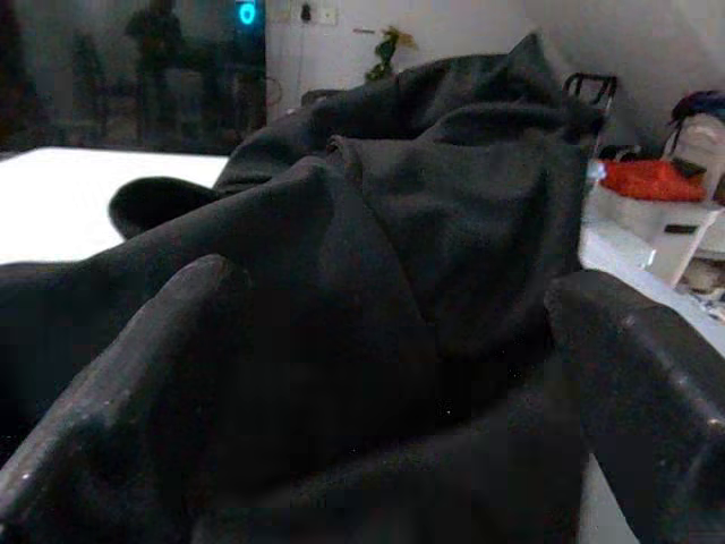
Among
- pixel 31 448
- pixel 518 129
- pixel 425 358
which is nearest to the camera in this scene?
pixel 31 448

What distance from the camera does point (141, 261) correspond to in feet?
0.38

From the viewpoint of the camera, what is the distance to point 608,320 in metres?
0.08

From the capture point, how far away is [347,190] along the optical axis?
0.15 m

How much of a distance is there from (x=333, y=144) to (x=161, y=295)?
0.12 metres

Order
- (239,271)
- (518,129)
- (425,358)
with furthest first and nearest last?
(518,129) > (425,358) > (239,271)

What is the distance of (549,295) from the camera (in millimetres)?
98

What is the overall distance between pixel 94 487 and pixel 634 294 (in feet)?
0.29

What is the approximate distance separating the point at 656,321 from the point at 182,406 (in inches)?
2.91

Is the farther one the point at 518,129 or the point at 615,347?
the point at 518,129

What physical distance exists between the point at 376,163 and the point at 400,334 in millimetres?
67

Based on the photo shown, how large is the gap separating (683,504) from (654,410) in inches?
0.47

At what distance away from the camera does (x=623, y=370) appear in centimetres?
7.2

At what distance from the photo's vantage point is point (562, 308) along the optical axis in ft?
0.30

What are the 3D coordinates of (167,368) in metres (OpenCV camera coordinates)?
(-0.028, 0.014, 0.065)

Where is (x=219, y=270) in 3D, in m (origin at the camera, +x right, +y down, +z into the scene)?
(-0.028, 0.001, 0.090)

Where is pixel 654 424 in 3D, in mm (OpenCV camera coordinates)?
(42, 22, 65)

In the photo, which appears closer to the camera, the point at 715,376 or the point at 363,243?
the point at 715,376

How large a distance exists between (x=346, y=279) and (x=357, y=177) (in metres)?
0.04

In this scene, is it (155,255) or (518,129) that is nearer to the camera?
(155,255)

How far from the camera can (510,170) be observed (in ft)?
0.58

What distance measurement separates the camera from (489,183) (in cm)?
16.8

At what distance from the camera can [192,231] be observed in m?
0.12
